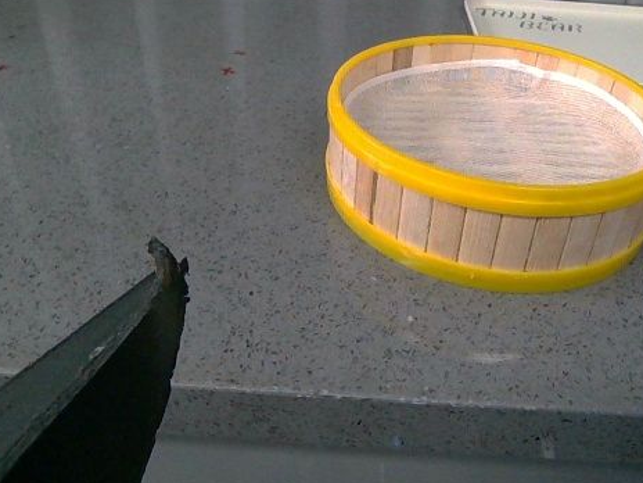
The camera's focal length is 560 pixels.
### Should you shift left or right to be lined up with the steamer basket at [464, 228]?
right

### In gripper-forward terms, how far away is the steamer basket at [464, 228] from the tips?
6.0 inches in the pointing direction.

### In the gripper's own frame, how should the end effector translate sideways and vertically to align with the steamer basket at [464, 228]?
Move the gripper 1.8 inches right and 4.0 inches down.

